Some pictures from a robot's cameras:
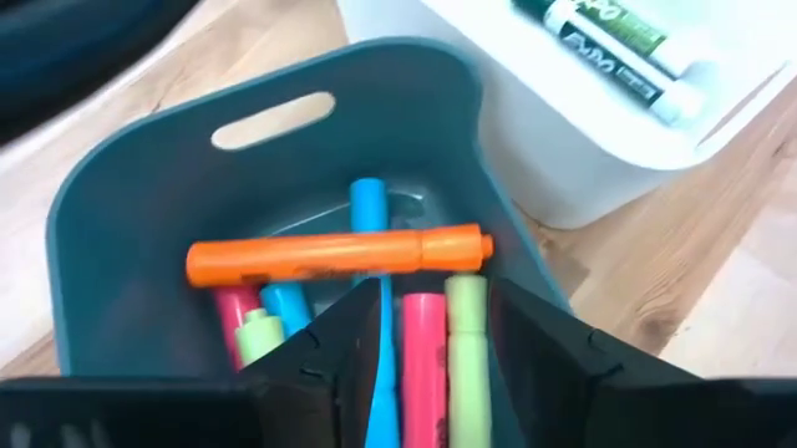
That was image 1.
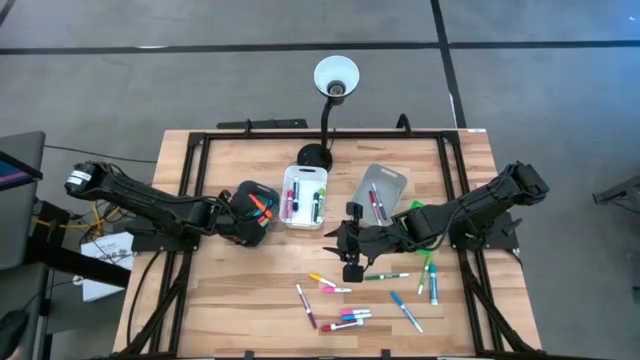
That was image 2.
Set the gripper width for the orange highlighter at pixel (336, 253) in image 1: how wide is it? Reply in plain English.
For the orange highlighter at pixel (336, 253) in image 1, the width is 1.6 cm.
